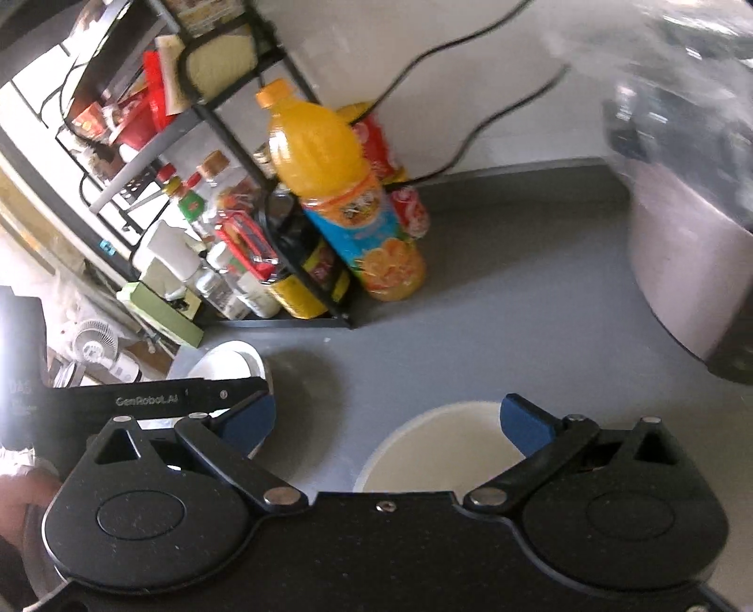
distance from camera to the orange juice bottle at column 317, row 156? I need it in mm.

290 millimeters

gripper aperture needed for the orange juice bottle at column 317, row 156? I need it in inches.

3.1 inches

